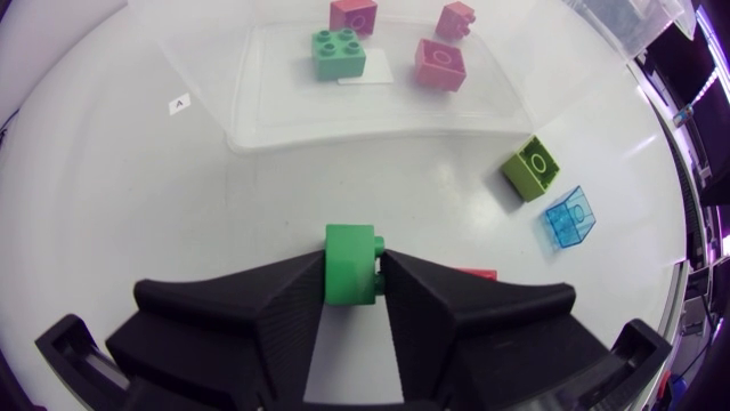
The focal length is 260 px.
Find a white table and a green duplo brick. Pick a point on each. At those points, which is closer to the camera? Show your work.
White table: at (136, 206), depth ~ 12.2 cm
Green duplo brick: at (349, 257), depth ~ 10.1 cm
Compare the depths: 10.1 < 12.2
Answer: green duplo brick
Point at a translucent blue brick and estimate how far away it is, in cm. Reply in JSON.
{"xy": [570, 215], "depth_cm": 12.6}
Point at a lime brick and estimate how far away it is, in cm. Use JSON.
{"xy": [533, 168], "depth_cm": 13.6}
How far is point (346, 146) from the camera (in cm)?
15.0
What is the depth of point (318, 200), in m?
0.137
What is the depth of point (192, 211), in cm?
12.6
